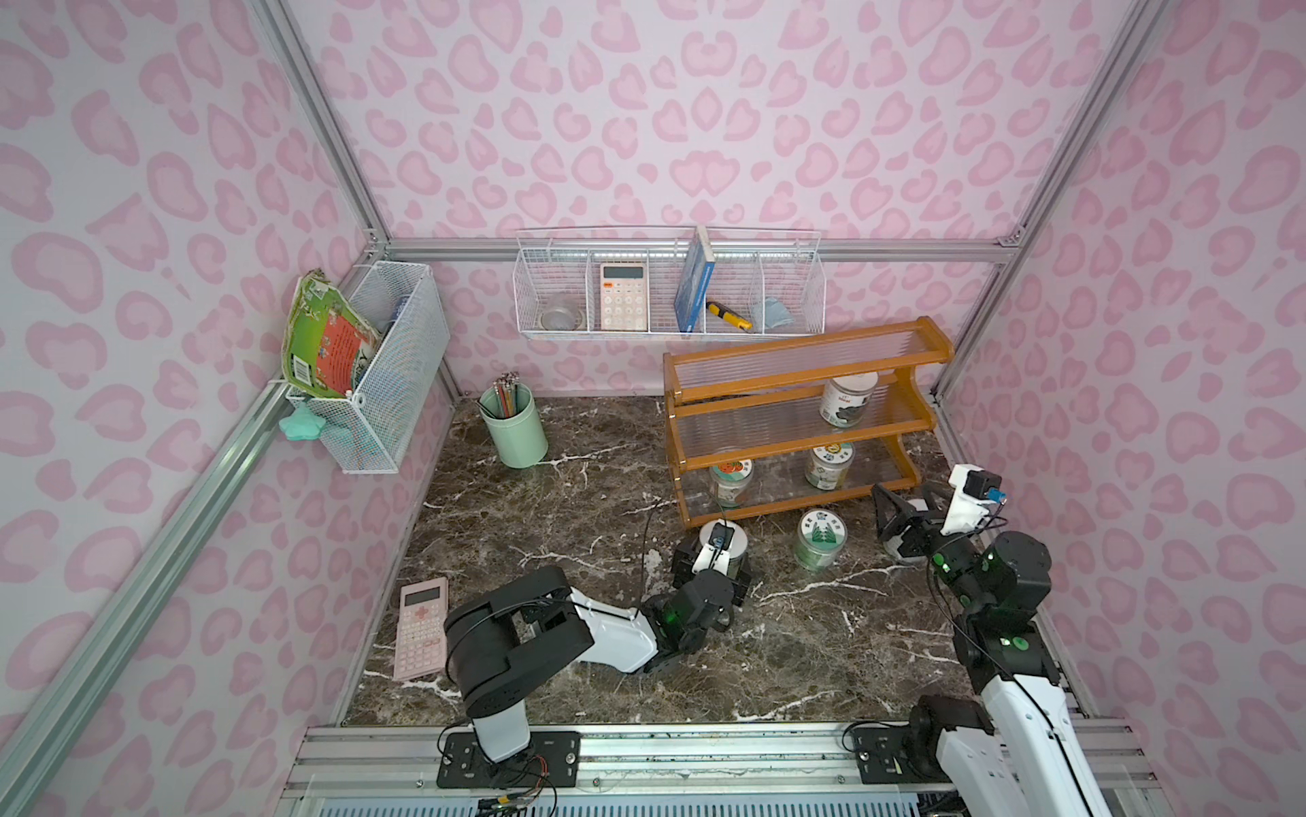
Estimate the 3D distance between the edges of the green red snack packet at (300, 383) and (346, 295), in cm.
16.6
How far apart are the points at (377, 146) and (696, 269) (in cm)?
56.6
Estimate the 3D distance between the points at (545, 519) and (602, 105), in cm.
73.9
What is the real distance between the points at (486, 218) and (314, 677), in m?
0.828
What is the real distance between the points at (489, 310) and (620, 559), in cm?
60.2
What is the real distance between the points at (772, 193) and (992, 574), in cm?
71.0
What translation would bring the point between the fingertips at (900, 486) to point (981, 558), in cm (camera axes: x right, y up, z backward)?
2.3, -6.8, 15.8
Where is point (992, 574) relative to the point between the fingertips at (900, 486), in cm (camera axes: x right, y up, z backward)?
2.1, -8.0, 18.1
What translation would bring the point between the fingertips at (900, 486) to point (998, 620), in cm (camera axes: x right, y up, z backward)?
3.6, -13.7, 16.8
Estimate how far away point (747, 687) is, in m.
0.814
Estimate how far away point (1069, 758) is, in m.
0.470
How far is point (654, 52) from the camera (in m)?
0.763
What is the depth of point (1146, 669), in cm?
75.0
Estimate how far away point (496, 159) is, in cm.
87.3
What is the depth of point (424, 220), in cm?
94.6
